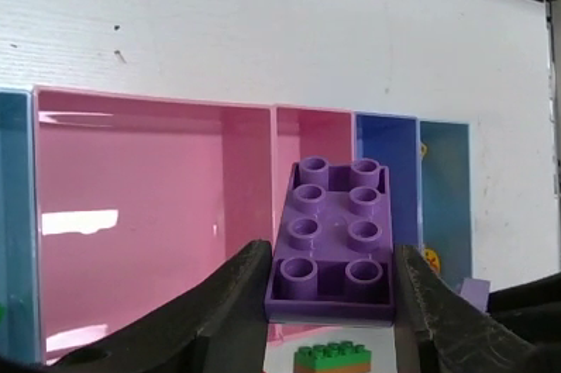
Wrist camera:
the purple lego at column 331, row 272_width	3.1cm
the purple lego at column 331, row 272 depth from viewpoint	14.3cm
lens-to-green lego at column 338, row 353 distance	48.1cm
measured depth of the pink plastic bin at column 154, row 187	39.8cm
